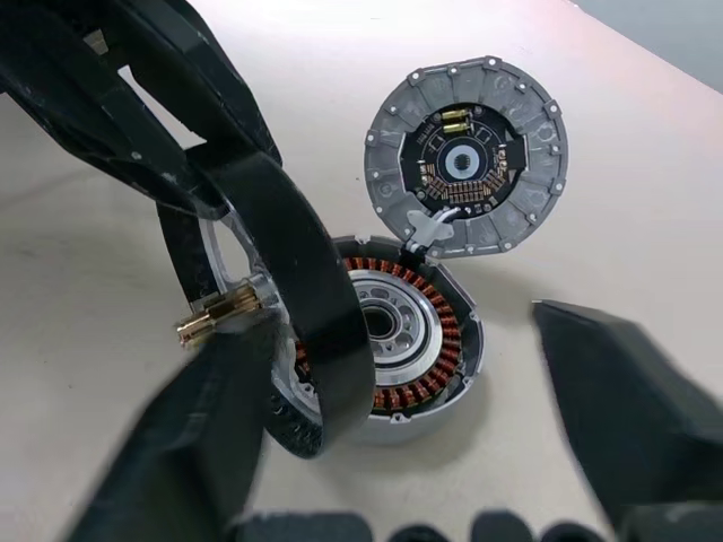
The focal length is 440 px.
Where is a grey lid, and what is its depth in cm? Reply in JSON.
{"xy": [488, 81], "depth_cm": 19.2}
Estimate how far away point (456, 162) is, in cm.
20.2
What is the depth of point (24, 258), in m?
0.20
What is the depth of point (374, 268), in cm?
20.5
